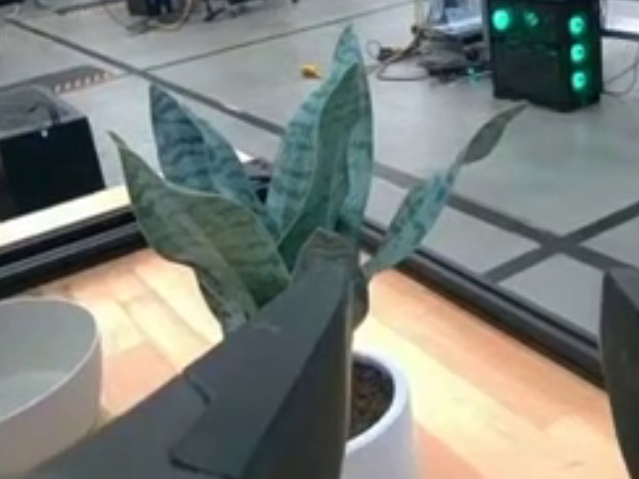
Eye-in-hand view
**Question:** which is deeper the spot at 22,66 or the spot at 621,341
**Answer:** The spot at 22,66

**Question:** How far back from the lens is the spot at 485,66? No need to be exact.
**Answer:** About 14 feet

**Question:** What's the camera's distance to the spot at 147,19? No need to be exact.
**Answer:** About 19 feet

**Question:** Work out how far the spot at 577,291 is from the camera's viewpoint. No need to be exact.
**Answer:** About 7 feet

**Question:** Which is at a greater distance from the camera, the spot at 566,147 or the spot at 357,174?
**Answer:** The spot at 566,147

